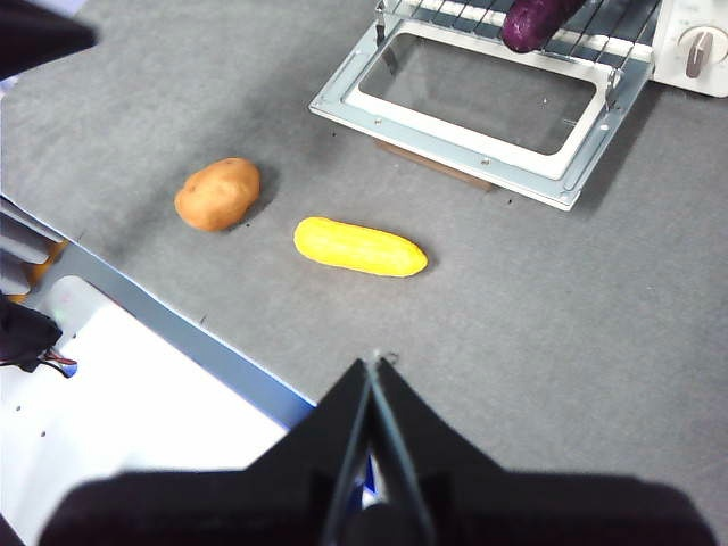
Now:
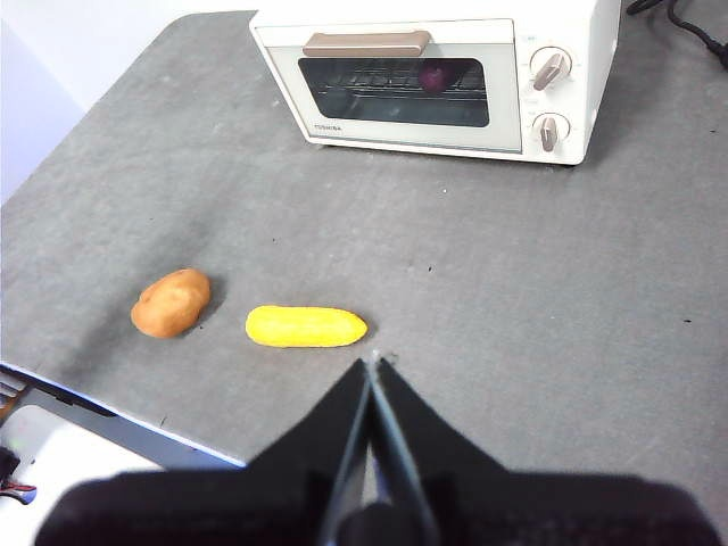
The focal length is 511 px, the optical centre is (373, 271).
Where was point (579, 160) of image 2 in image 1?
[725, 94]
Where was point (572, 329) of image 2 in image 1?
[668, 306]
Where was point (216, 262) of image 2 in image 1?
[269, 151]
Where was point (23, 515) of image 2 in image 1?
[64, 387]
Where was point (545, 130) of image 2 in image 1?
[697, 49]
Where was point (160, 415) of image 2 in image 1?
[201, 313]
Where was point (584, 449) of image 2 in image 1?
[650, 446]
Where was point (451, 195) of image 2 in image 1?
[552, 110]
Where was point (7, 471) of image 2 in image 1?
[49, 341]
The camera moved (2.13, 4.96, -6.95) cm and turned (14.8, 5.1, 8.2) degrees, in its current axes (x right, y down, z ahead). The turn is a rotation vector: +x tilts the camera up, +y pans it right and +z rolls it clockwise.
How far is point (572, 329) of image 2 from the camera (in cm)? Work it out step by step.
Match in image 1: (668, 306)
Lens distortion: small
Corrected for the turn = (668, 306) rotated by (-14.8, -5.1, -8.2) degrees = (632, 399)
Disparity in y = 399 - 329 = 70 px
Pixels from centre = 399 - 271 = 128 px
Depth = (focal length · move down - pixels from centre · move ahead) / disparity = (511 · 4.96 - 128 · (-6.95)) / 70 = (2534.56 - (-889.6)) / 70 = 3424.16 / 70 = 48.9 cm
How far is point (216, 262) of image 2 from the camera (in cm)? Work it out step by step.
Match in image 1: (269, 151)
Lens distortion: small
Corrected for the turn = (269, 151) rotated by (-14.8, -5.1, -8.2) degrees = (217, 303)
Disparity in y = 303 - 262 = 41 px
Pixels from centre = 303 - 271 = 32 px
Depth = (focal length · move down - pixels from centre · move ahead) / disparity = (511 · 4.96 - 32 · (-6.95)) / 41 = (2534.56 - (-222.4)) / 41 = 2756.96 / 41 = 67.2 cm
